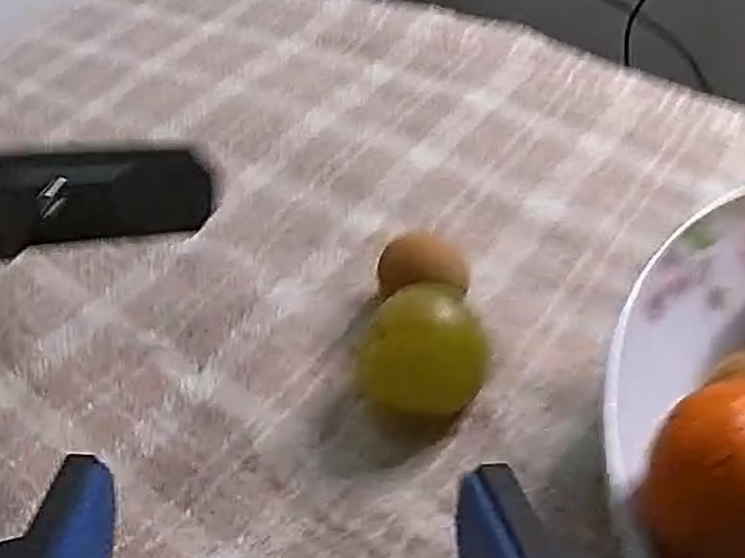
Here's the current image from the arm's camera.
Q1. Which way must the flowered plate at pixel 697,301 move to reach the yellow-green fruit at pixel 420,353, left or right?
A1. left

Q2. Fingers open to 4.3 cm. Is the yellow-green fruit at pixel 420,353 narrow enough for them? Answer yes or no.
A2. yes

